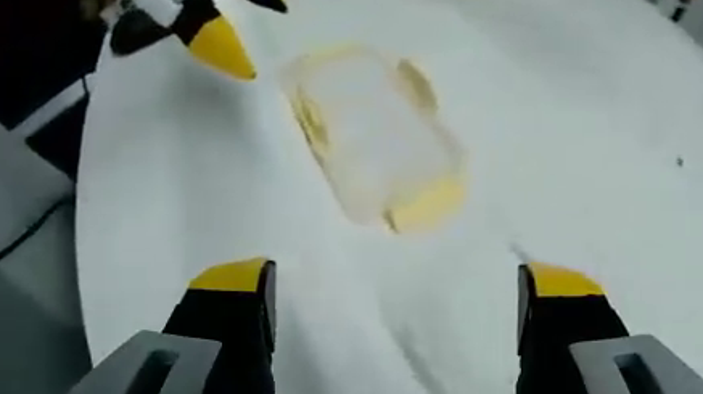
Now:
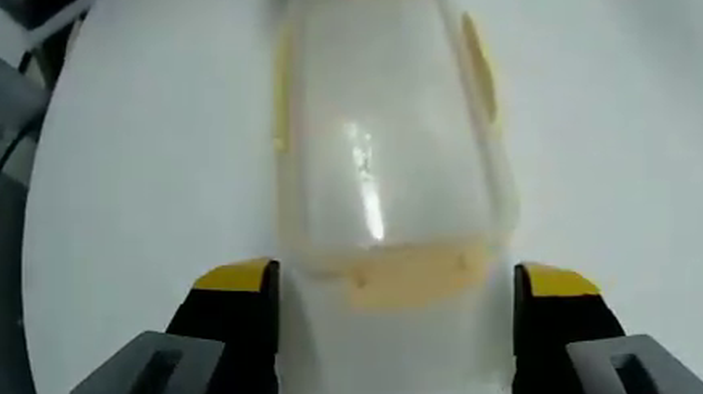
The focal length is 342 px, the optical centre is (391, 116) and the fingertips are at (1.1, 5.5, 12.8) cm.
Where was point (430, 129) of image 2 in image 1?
[398, 129]
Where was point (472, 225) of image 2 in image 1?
[441, 170]
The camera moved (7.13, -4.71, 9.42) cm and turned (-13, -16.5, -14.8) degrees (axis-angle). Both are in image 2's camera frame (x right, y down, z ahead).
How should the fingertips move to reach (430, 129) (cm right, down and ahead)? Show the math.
In image 1: (398, 129)
Lens distortion: small
Corrected for the turn = (398, 129) rotated by (13, 16.5, 14.8) degrees = (507, 65)
Parallax in x = 507 - 430 = 77 px
Pixels from centre = 507 - 391 = 116 px
Depth = (focal length * move right - pixels from centre * move ahead) / parallax = (342 * 7.13 - 116 * 9.42) / 77 = (2438.46 - 1092.72) / 77 = 1345.74 / 77 = 17.5 cm
Right of the camera = (x - centre x) * depth / focal length = (430 - 391) * 17.5 / 342 = 2.0 cm
Down from the camera = (y - centre y) * depth / focal length = (129 - 116) * 17.5 / 342 = 0.7 cm
From the fingertips = (right, down, depth) - fingertips = (2.0, 0.7, 17.5) - (1.1, 5.5, 12.8) = (0.9, -4.8, 4.7) cm
Would the fingertips close on that exact spot? no
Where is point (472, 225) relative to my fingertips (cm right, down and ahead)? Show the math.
In image 1: (441, 170)
Lens distortion: small
Corrected for the turn = (441, 170) rotated by (13, 16.5, 14.8) degrees = (540, 119)
Parallax in y = 119 - 225 = -106 px
Pixels from centre = 119 - 116 = 3 px
Depth = (focal length * move down - pixels from centre * move ahead) / parallax = (342 * (-4.71) - 3 * 9.42) / (-106) = (-1610.82 - 28.26) / (-106) = -1639.08 / (-106) = 15.5 cm
Right of the camera: about 3.9 cm
Down from the camera: about 5.3 cm
From the fingertips = (right, down, depth) - fingertips = (3.9, 5.3, 15.5) - (1.1, 5.5, 12.8) = (2.8, -0.2, 2.7) cm
Would the fingertips close on that exact spot? no
